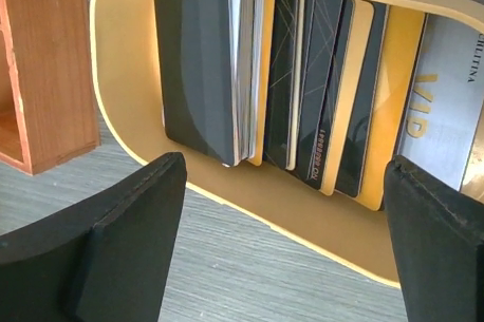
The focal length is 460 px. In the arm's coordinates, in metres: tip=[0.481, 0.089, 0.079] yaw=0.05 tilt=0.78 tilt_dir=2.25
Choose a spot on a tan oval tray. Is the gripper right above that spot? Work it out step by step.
Tan oval tray: at (324, 222)
Spot straight below the gripper: (337, 128)
Gap right in the picture ≈ -0.001 m
Gap up in the picture ≈ -0.037 m
Picture right, in the arm's axes = (cos(yaw), sin(yaw)) = (cos(0.05), sin(0.05)) = (0.999, 0.050)
Picture up, in the arm's axes = (-sin(yaw), cos(yaw)) = (-0.050, 0.999)
Move = gap right × picture right + gap up × picture up = -0.001 × (0.999, 0.050) + (-0.037) × (-0.050, 0.999) = (0.001, -0.037) m
Target = tip + move = (0.481, 0.089) + (0.001, -0.037) = (0.482, 0.052) m
Length of the move = √(0.001² + (-0.037)²) = 0.037 m
Lined up (within 0.02 m)? 0.037 ≥ 0.02, so no
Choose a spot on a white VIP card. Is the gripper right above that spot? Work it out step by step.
White VIP card: at (455, 58)
Spot straight below the gripper: (337, 128)
Gap right in the picture ≈ 0.043 m
Gap up in the picture ≈ 0.032 m
Picture right, in the arm's axes = (cos(yaw), sin(yaw)) = (cos(0.05), sin(0.05)) = (0.999, 0.050)
Picture up, in the arm's axes = (-sin(yaw), cos(yaw)) = (-0.050, 0.999)
Move = gap right × picture right + gap up × picture up = 0.043 × (0.999, 0.050) + 0.032 × (-0.050, 0.999) = (0.041, 0.034) m
Target = tip + move = (0.481, 0.089) + (0.041, 0.034) = (0.522, 0.123) m
Length of the move = √(0.041² + 0.034²) = 0.053 m
Lined up (within 0.02 m)? 0.053 ≥ 0.02, so no
